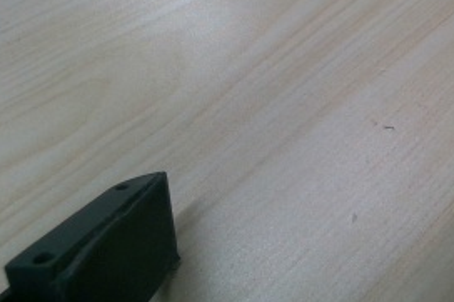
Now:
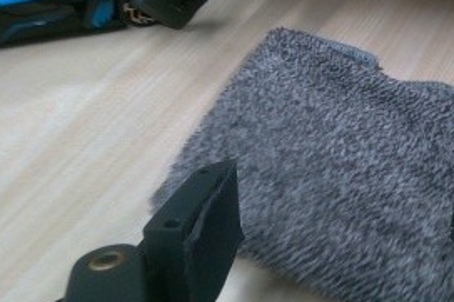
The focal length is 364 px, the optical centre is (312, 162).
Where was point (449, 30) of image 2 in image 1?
out of view
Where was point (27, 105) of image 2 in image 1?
out of view
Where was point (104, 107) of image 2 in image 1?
out of view
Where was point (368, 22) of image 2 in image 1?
out of view
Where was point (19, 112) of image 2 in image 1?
out of view
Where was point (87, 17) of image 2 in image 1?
out of view
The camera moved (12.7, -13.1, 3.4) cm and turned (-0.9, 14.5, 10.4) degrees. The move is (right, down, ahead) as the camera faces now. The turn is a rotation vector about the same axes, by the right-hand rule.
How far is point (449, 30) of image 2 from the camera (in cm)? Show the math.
Match in image 1: out of view, so can't triangulate
Depth by eye ~ 21.7 cm
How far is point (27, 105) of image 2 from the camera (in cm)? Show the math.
Match in image 1: out of view, so can't triangulate
Depth by eye ~ 15.6 cm
